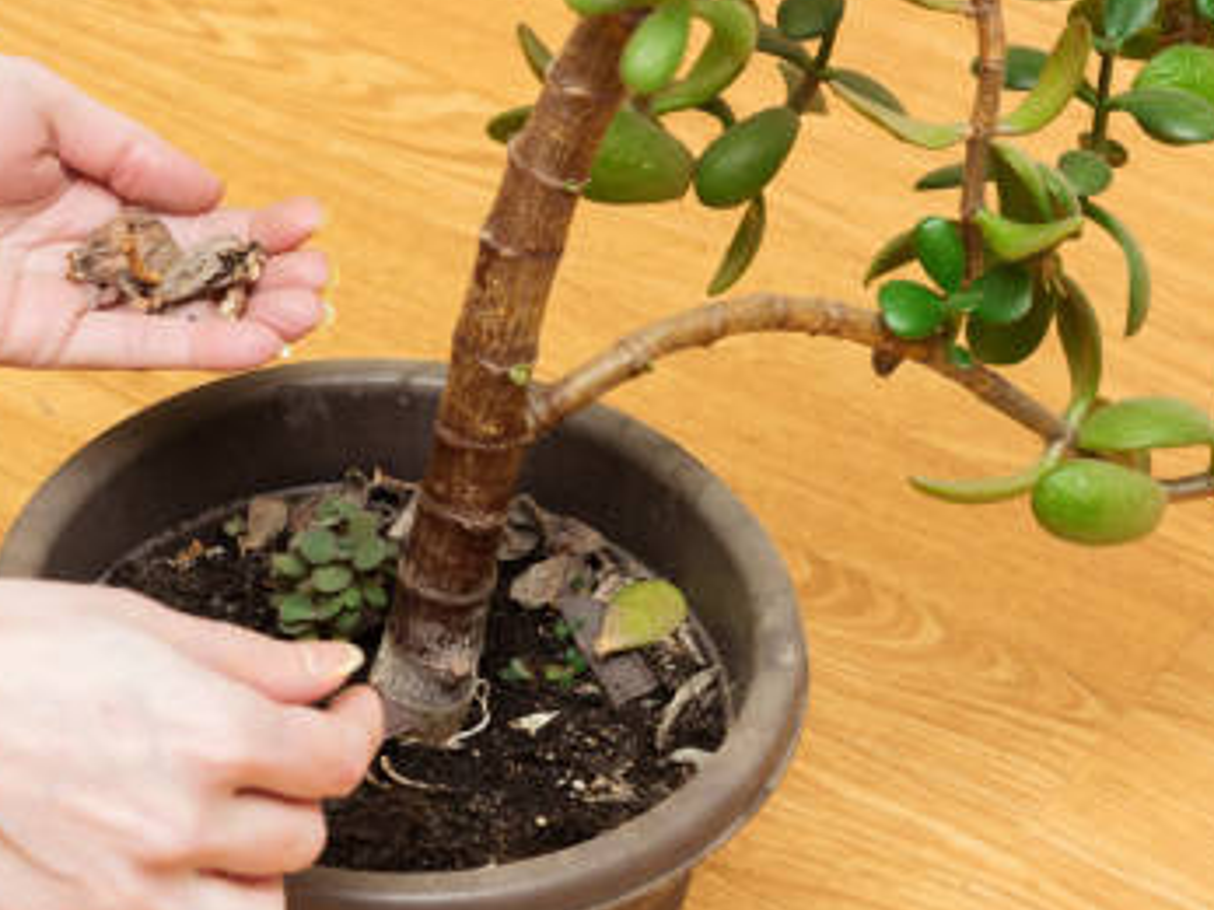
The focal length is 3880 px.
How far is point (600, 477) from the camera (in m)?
1.338
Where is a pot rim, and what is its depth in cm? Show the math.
Location: (540, 873)
Edges: (92, 439), (736, 824)
Apparent size = √((736 − 92)² + (824 − 439)²) = 750 px
Actual size ≈ 23.1 cm
Depth = focal length × actual size / apparent size = 3880 × 23.1 / 750 = 119.5 cm
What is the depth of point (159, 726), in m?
1.095
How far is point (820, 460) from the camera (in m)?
1.593
